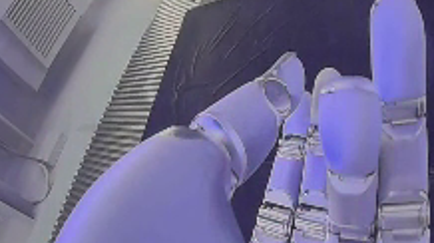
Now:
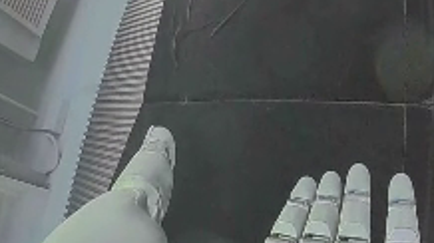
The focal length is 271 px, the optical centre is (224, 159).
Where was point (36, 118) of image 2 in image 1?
[32, 146]
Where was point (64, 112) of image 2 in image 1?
[60, 147]
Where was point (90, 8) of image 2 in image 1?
[98, 52]
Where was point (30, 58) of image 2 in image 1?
[34, 87]
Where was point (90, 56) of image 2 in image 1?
[92, 98]
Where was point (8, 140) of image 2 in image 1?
[2, 162]
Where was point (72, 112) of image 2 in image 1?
[68, 149]
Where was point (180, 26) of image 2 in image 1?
[182, 82]
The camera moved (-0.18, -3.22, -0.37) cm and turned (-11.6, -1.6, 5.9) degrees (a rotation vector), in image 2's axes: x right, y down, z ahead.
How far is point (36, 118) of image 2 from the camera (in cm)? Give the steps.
Match in image 1: (32, 146)
Lens distortion: too large to triangulate
Depth ≈ 161.7 cm
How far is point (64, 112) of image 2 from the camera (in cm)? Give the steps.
Match in image 1: (60, 147)
Lens distortion: too large to triangulate
Depth ≈ 173.4 cm
